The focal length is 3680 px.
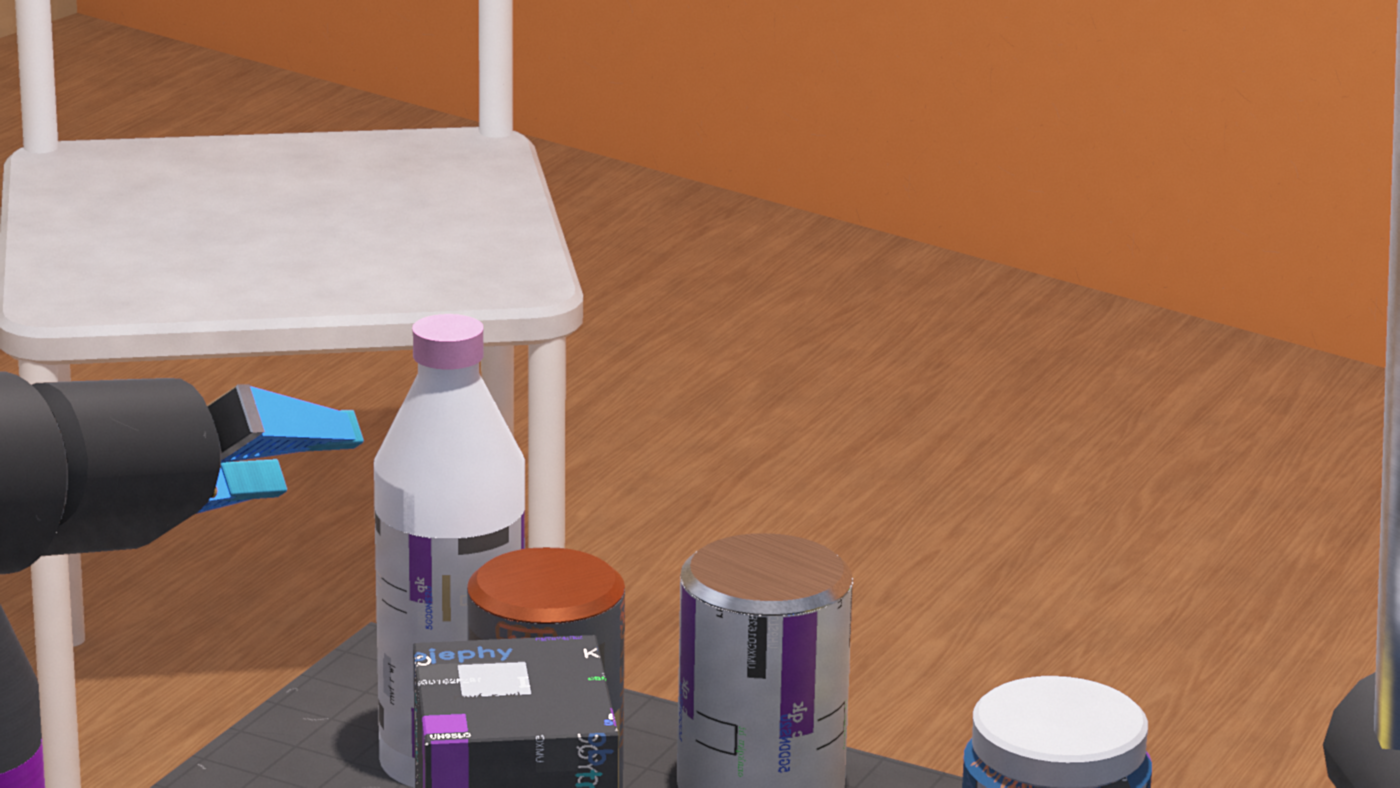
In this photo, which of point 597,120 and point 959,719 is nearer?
point 959,719

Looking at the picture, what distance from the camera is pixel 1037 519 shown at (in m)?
3.510

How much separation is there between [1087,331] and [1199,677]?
0.787 m

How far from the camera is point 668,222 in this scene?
4.219 meters

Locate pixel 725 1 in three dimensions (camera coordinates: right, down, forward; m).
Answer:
(0.029, -0.451, 4.236)

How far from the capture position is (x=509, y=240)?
288.8cm

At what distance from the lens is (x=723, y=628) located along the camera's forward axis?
5.111ft

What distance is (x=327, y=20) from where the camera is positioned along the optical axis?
4.625 meters

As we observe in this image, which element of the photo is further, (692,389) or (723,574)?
(692,389)

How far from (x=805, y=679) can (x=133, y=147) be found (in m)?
1.621

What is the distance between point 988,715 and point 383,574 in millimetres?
307

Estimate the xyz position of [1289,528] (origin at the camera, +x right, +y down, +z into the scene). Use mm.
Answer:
(560, 128, 3502)

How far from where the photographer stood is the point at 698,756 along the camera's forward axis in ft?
5.221

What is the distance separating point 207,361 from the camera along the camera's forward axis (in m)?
3.825

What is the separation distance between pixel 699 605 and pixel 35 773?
0.301 meters

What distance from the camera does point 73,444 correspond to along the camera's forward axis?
112.6 centimetres
